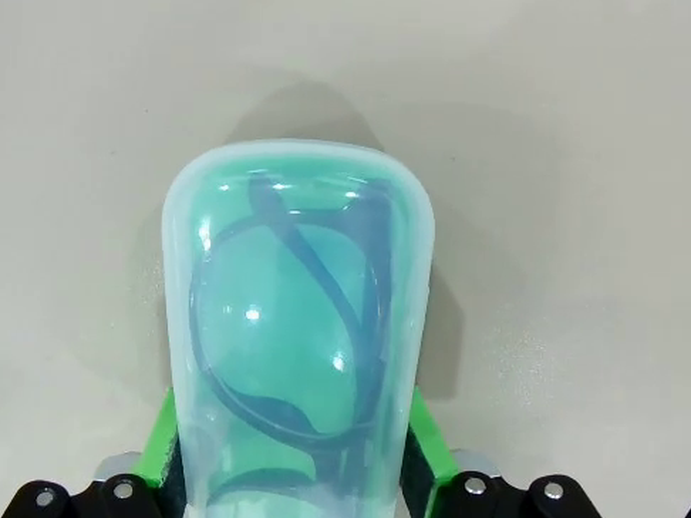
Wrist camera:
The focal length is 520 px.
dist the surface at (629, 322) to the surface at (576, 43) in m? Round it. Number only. 0.09
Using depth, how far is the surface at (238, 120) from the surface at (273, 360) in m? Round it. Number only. 0.06
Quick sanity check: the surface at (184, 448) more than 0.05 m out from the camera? Yes.
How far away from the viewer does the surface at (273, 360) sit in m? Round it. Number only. 0.11
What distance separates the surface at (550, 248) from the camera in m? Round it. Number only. 0.14
